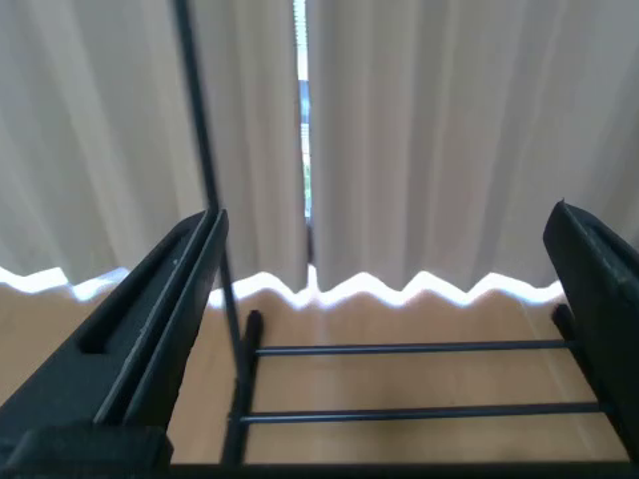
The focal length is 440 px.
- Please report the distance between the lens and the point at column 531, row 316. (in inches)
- 40.5 inches
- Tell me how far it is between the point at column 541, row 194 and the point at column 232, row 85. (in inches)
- 27.1 inches
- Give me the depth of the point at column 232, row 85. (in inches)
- 33.6 inches
